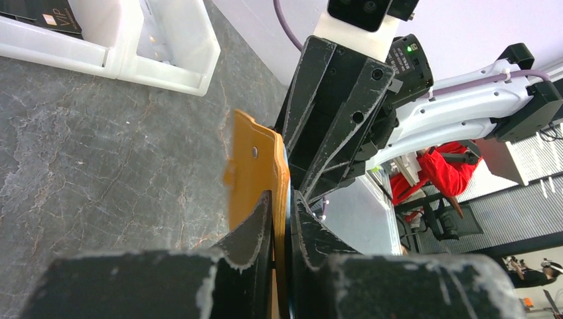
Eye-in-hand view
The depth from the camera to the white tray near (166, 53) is 0.406 meters.
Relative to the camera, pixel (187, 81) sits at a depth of 0.366 meters.
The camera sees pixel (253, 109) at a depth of 0.544 meters.
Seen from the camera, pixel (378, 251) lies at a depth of 0.758 meters.
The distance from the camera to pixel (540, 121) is 0.392 meters.
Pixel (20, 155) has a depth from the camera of 0.226 meters.
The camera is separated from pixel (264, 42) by 0.667 meters.
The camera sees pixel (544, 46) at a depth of 0.625 meters.
